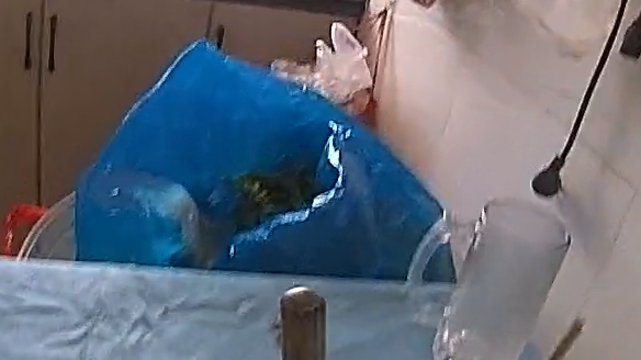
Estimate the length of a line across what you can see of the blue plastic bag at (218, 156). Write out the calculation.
Actual span ≈ 40.7 cm
Endpoints: (100, 149), (412, 170)
Span in the image = √((412 - 100)² + (170 - 149)²) = 313 px
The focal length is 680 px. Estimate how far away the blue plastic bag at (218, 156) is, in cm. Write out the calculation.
Depth = focal length · actual span / span in the image = 680 · 40.7 / 313 = 88.4 cm
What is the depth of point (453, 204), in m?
1.064
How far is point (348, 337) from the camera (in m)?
0.610
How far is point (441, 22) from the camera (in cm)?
111.9
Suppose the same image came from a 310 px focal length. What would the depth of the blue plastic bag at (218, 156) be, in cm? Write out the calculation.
Depth = focal length · actual span / span in the image = 310 · 40.7 / 313 = 40.3 cm
